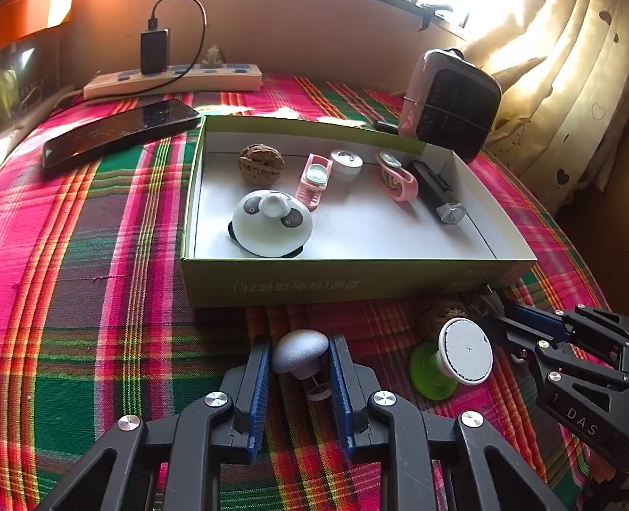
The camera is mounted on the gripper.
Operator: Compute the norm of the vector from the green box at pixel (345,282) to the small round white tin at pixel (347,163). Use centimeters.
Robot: 11.4
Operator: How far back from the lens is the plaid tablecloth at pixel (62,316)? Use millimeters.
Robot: 105
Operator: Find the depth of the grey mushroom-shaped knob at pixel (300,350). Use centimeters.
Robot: 10.6
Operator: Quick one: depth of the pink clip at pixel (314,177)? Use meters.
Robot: 0.183
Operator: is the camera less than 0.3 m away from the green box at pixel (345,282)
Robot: Yes
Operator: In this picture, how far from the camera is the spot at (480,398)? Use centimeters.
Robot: 13.3
